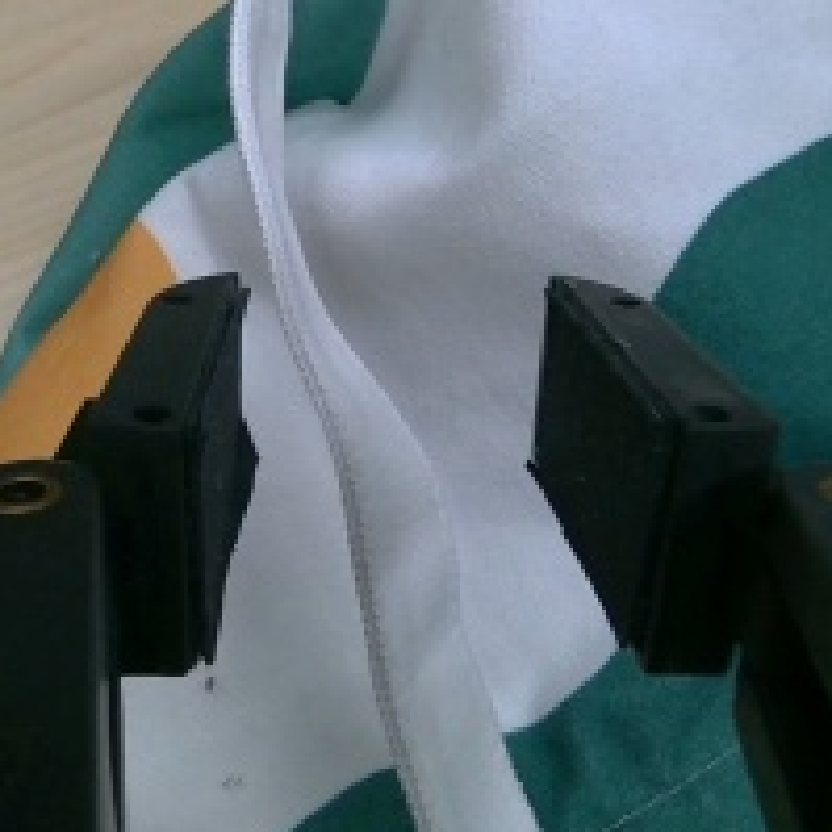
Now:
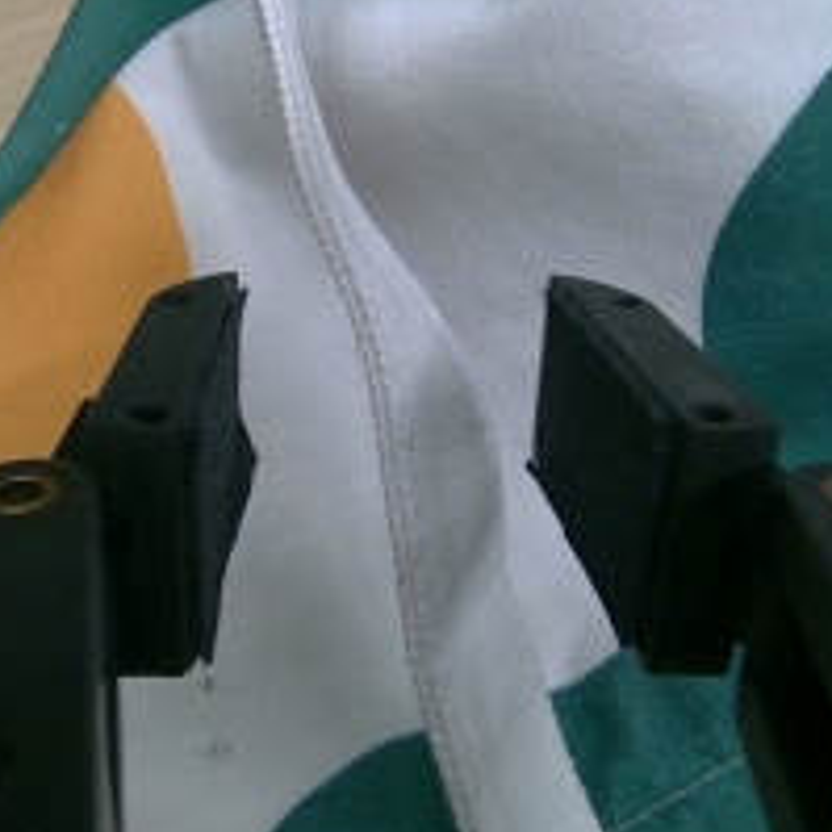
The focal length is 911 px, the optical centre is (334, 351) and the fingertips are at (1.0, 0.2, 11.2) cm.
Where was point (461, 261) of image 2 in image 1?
[430, 364]
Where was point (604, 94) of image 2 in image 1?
[532, 233]
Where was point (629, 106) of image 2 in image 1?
[552, 243]
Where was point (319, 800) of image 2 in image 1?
[316, 822]
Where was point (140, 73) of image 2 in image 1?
[159, 210]
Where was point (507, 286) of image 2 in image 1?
[467, 383]
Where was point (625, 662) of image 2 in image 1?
[582, 698]
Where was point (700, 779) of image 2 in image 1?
[644, 805]
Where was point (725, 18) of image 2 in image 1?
[624, 172]
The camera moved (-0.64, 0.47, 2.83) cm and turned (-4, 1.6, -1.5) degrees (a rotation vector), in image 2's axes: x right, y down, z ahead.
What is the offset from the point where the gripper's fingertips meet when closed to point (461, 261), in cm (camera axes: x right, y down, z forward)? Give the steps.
In image 1: (430, 364)
Lens distortion: small
Corrected for the turn = (430, 364) rotated by (4, -1.6, 1.5) degrees = (405, 303)
Disparity in x = 405 - 461 = -56 px
Pixels from centre = 405 - 334 = 71 px
Depth = (focal length · move right - pixels from centre · move ahead) / disparity = (911 · (-0.64) - 71 · 2.83) / (-56) = (-583.04 - 200.93) / (-56) = -783.97 / (-56) = 14.0 cm
Right of the camera = (x - centre x) · depth / focal length = (461 - 334) · 14.0 / 911 = 2.0 cm
Down from the camera = (y - centre y) · depth / focal length = (261 - 351) · 14.0 / 911 = -1.4 cm
Offset = (right, down, depth) - fingertips = (2.0, -1.4, 14.0) - (1.0, 0.2, 11.2) = (1.0, -1.6, 2.8) cm
Between the fingers? no
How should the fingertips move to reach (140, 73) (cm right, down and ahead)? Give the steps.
In image 1: (159, 210)
Lens distortion: small
Corrected for the turn = (159, 210) rotated by (4, -1.6, 1.5) degrees = (135, 138)
Disparity in y = 138 - 73 = 65 px
Pixels from centre = 138 - 351 = -213 px
Depth = (focal length · move down - pixels from centre · move ahead) / disparity = (911 · 0.47 - (-213) · 2.83) / 65 = (428.17 - (-602.79)) / 65 = 1030.96 / 65 = 15.9 cm
Right of the camera = (x - centre x) · depth / focal length = (140 - 334) · 15.9 / 911 = -3.4 cm
Down from the camera = (y - centre y) · depth / focal length = (73 - 351) · 15.9 / 911 = -4.9 cm
Offset = (right, down, depth) - fingertips = (-3.4, -4.9, 15.9) - (1.0, 0.2, 11.2) = (-4.4, -5.1, 4.7) cm
Between the fingers? no
